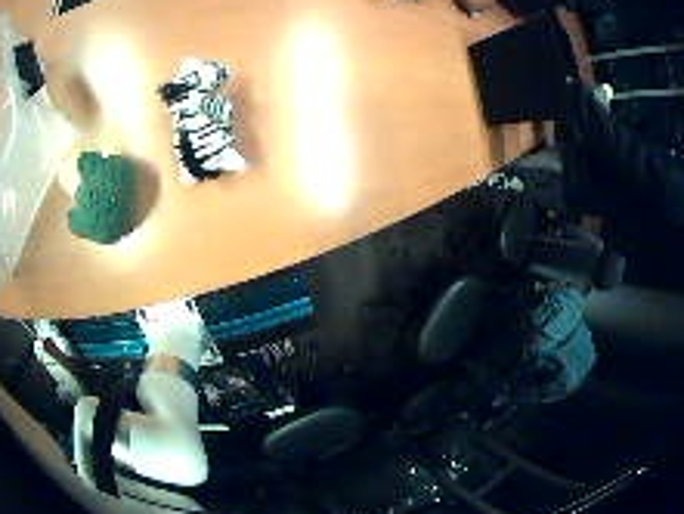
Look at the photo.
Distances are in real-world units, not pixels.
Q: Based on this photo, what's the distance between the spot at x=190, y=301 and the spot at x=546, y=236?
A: 2.60 m
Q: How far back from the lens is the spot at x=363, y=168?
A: 0.44 m
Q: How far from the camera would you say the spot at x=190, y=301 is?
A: 0.42 m
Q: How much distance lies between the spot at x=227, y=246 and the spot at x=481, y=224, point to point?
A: 2.10 m
